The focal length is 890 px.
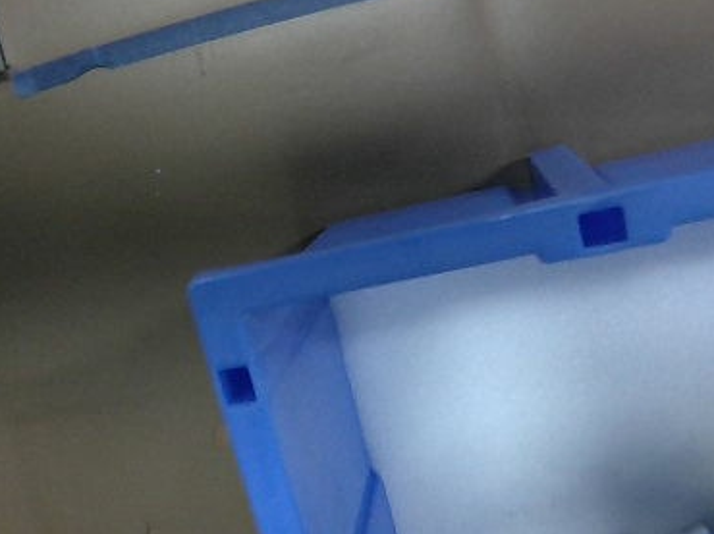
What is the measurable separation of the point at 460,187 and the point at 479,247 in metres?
0.129

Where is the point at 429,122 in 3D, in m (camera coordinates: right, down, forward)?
(0.026, -0.053, 0.327)

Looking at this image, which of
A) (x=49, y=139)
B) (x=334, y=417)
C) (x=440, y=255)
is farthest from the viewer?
(x=49, y=139)

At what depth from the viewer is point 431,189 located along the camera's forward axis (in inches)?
13.03

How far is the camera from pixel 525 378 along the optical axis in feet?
1.071

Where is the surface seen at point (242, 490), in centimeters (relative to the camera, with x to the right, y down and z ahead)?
(-4.7, 9.2, 36.1)

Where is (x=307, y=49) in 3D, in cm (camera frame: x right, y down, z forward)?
(-1.8, -7.9, 32.5)

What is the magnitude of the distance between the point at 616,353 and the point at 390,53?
135 millimetres

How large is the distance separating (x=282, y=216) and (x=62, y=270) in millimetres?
92

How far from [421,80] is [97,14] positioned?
122 mm

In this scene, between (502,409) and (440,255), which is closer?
(440,255)

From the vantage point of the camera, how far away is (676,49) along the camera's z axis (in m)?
0.313

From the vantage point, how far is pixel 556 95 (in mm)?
321

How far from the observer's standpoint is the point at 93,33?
33.3 cm

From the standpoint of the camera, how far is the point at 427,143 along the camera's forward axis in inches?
12.94

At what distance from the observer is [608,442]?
1.071 feet

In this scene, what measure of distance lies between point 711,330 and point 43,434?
264mm

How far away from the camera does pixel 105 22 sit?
0.331 metres

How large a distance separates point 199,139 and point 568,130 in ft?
0.445

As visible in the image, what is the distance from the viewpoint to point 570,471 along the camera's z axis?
0.330 metres

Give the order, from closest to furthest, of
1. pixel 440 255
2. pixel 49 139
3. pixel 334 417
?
pixel 440 255
pixel 334 417
pixel 49 139
